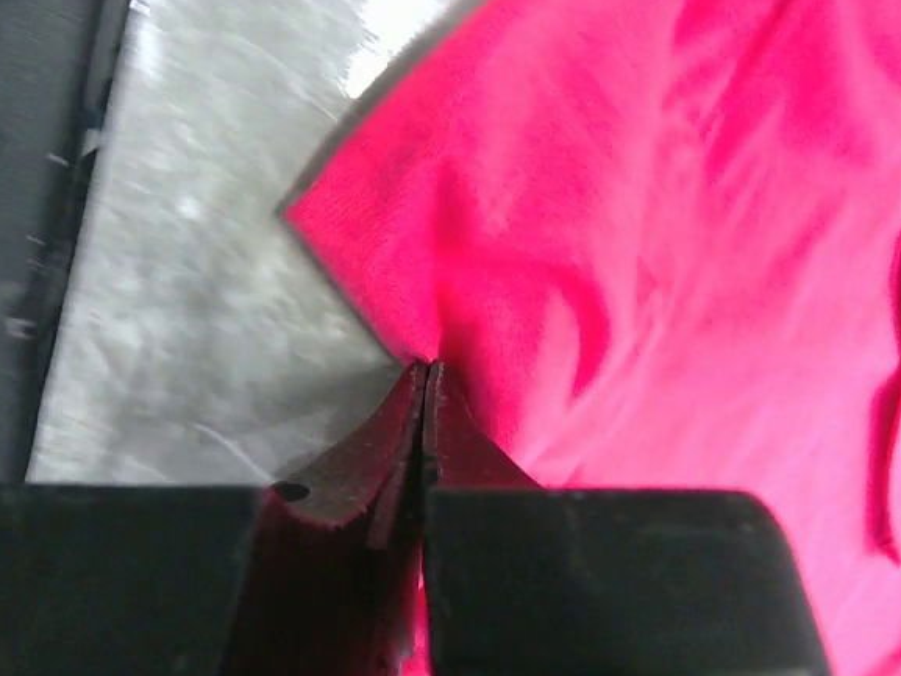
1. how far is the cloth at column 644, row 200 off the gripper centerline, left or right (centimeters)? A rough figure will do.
right by 5
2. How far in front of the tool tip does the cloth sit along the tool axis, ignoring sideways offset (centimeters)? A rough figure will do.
3
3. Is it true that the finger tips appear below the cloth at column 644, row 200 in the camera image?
yes
